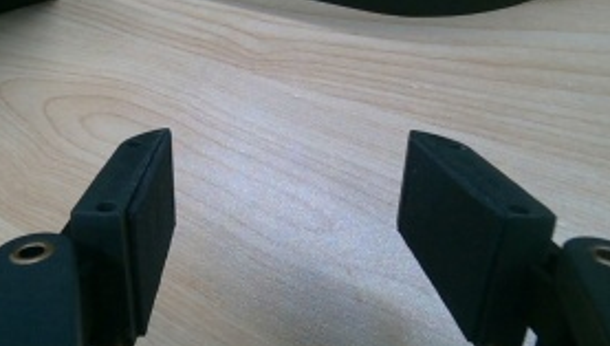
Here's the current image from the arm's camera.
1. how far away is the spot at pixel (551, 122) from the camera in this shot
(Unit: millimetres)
about 158 millimetres
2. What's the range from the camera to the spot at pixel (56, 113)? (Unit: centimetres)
about 17.6 centimetres
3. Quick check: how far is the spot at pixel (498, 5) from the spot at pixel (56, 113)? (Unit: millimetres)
about 175 millimetres
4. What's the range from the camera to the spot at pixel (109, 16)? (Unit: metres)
about 0.208 metres
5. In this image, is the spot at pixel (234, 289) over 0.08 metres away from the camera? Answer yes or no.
yes
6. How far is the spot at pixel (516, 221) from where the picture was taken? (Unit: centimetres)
about 7.3 centimetres
